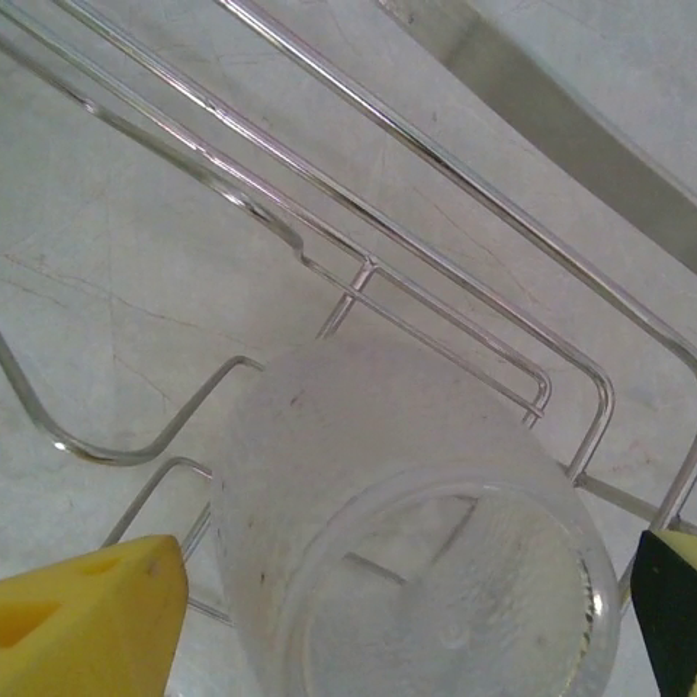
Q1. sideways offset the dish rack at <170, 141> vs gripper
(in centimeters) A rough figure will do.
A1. 7 to the left

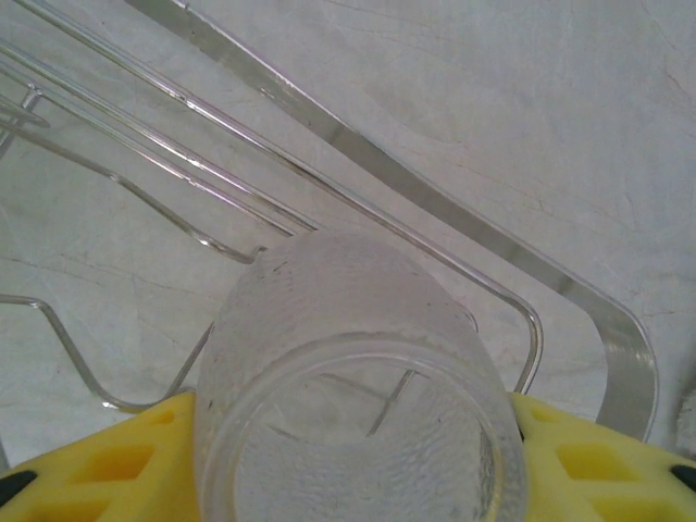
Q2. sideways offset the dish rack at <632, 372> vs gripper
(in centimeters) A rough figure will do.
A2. 16 to the right

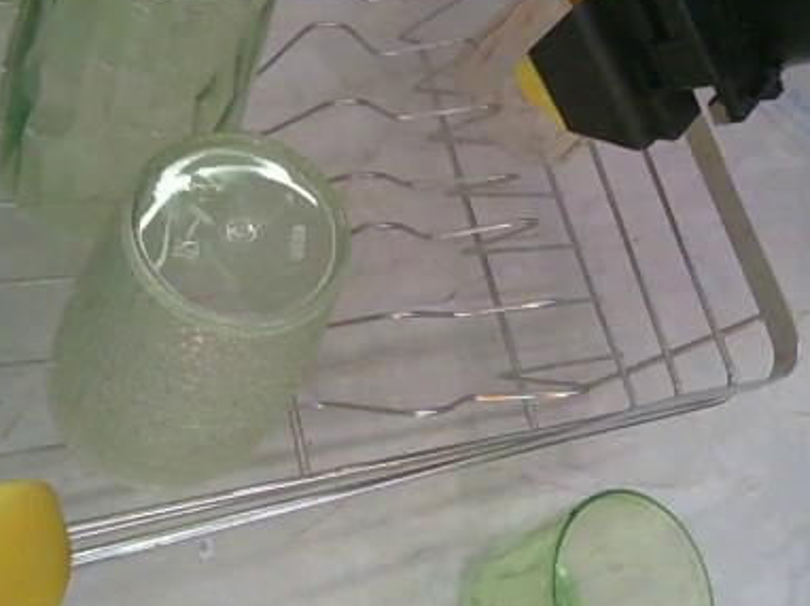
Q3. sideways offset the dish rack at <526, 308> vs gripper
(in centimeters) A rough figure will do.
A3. 3 to the right

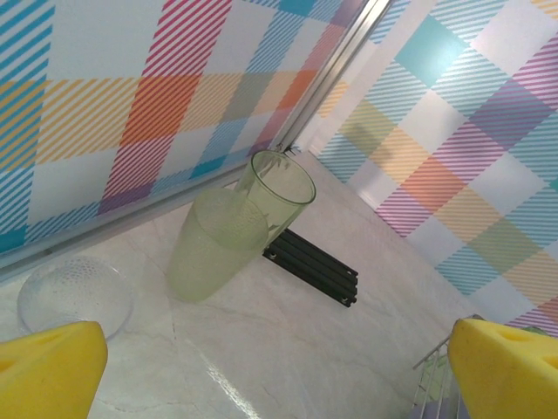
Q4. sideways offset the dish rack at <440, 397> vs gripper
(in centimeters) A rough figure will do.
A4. 18 to the right

